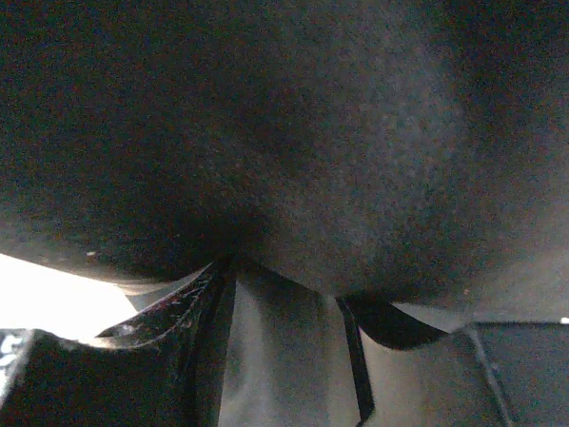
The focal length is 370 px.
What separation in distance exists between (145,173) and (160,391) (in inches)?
2.24

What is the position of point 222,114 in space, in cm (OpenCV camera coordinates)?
(-1.4, -2.2, 8.4)

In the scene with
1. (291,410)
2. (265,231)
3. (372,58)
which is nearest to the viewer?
(372,58)

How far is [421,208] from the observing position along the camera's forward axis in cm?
9.1

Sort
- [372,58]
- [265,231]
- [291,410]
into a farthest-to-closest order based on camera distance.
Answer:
[291,410]
[265,231]
[372,58]

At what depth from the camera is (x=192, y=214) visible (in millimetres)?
110

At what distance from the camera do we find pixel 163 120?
8.6 cm

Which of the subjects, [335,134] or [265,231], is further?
[265,231]

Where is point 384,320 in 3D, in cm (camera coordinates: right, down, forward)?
(2.4, 2.5, 8.7)

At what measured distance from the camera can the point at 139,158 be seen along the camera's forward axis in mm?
93

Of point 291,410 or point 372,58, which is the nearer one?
point 372,58

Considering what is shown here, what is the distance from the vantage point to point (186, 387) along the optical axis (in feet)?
0.243

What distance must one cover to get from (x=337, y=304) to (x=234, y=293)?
5.6 cm

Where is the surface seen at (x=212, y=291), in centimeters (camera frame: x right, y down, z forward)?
(-2.1, 2.3, 11.0)

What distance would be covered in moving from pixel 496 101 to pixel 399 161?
0.022 m

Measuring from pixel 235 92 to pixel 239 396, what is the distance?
0.123 metres

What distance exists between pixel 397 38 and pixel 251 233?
66 millimetres

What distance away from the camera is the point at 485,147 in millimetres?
81

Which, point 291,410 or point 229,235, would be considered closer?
point 229,235

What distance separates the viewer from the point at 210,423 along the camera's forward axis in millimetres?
101

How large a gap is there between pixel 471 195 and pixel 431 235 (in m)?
0.014

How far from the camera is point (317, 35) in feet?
0.229

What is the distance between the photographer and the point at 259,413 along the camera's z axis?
14.7 centimetres
